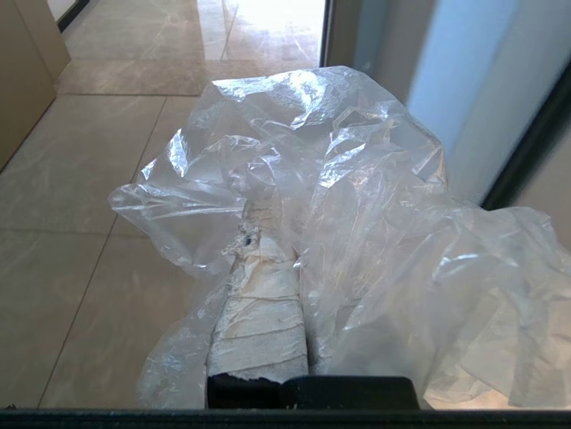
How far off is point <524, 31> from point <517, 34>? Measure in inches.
0.3 inches.
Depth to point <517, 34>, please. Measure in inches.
20.5 inches.
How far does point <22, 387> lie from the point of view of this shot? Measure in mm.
704 millimeters.
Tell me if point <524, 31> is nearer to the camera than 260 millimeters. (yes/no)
No.
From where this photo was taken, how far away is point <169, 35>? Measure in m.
1.653 meters.
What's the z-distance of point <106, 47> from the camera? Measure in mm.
1580 millimeters.
